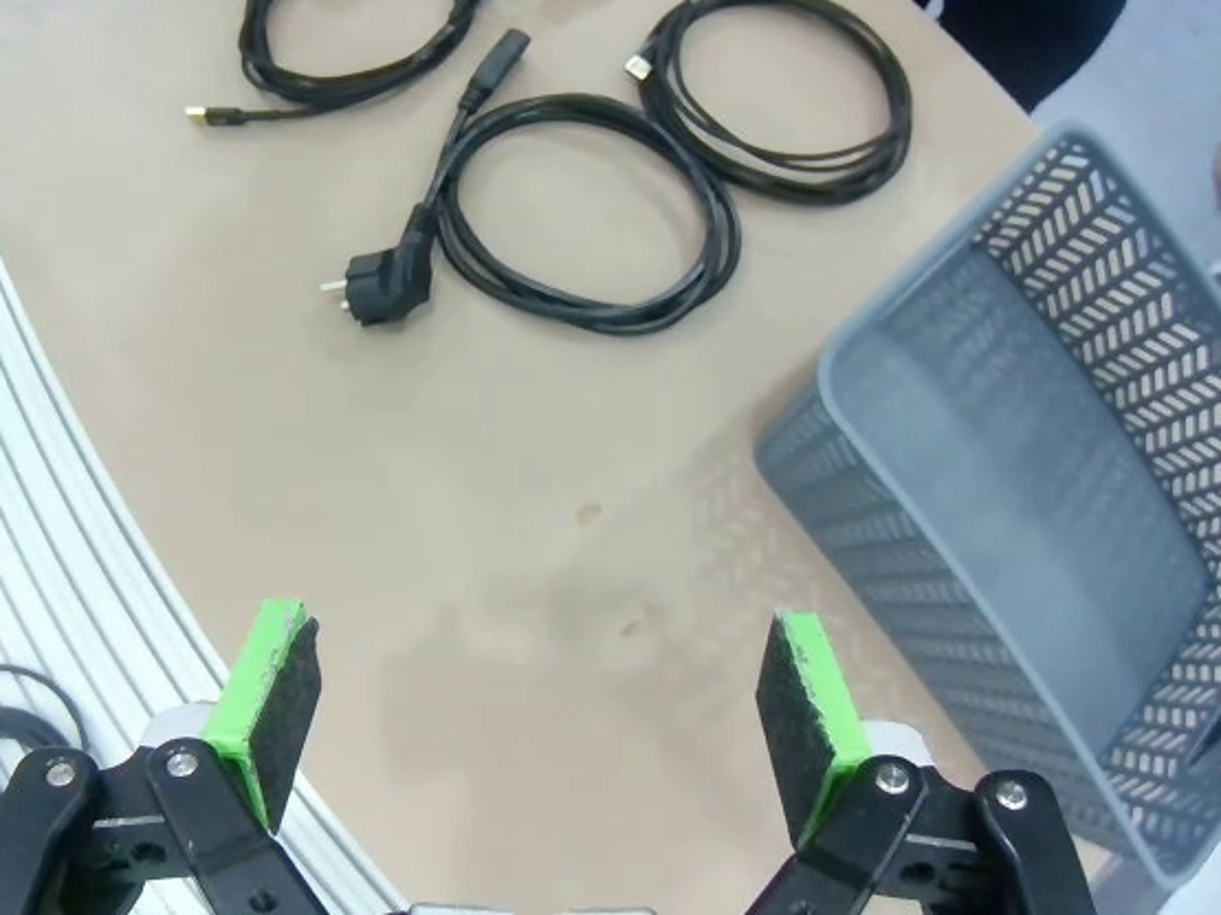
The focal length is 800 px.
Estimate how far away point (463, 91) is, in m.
0.444
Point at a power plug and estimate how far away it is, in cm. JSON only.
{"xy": [390, 278], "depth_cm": 38.1}
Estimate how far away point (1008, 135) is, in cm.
43.7
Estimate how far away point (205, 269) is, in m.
0.419
